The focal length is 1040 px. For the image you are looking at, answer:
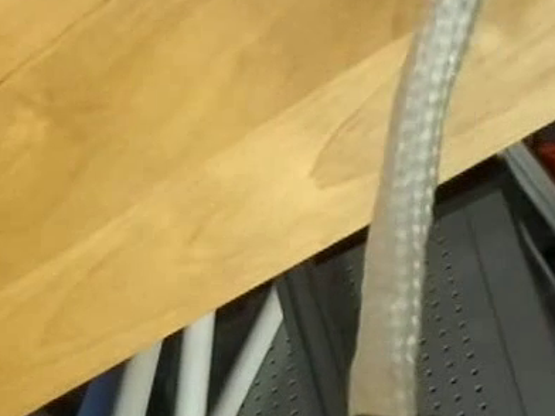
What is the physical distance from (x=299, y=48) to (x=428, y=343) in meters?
0.917

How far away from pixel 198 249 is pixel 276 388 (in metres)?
0.926

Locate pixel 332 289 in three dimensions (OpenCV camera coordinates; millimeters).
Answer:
(64, 98, 1243)

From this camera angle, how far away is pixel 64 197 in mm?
460

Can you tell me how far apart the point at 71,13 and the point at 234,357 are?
104.7 centimetres

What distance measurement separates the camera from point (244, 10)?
408 mm

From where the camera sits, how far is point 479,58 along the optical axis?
0.426m

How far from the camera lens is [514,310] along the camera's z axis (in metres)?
1.267

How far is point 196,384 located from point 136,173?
73.2 centimetres

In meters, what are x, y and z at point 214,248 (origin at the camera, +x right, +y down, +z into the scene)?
(-0.030, 0.019, 0.482)

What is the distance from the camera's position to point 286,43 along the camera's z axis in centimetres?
41.8

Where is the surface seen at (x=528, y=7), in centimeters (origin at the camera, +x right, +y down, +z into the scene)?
(9.4, -7.4, 41.3)

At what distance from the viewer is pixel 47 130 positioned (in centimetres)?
43.7

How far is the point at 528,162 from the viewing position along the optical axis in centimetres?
145.5

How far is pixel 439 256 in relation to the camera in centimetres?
139.8

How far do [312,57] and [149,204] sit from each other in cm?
10.0

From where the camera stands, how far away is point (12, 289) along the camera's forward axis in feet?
1.616
